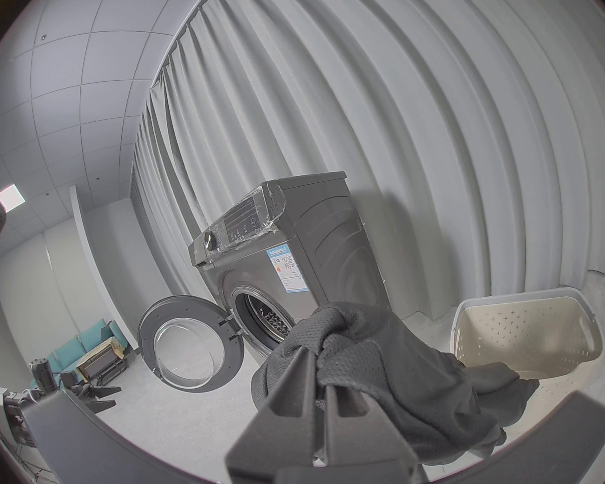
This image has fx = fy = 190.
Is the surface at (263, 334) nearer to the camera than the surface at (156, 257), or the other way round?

surface at (263, 334)

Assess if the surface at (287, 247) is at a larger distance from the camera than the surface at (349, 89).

No.

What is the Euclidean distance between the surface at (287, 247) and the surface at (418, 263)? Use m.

0.67

